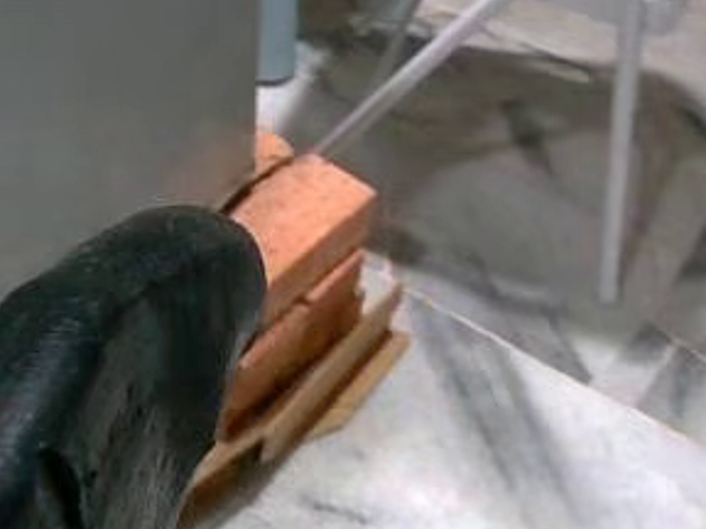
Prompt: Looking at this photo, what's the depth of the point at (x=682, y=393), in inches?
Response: 41.4 in

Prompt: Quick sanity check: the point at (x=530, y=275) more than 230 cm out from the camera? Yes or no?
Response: No

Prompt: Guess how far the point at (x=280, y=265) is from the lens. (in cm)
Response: 85.7 cm

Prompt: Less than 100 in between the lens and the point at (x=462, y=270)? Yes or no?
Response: Yes

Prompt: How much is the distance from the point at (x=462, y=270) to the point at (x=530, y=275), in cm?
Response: 8.2 cm

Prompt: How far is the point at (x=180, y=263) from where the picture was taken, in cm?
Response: 8.6 cm

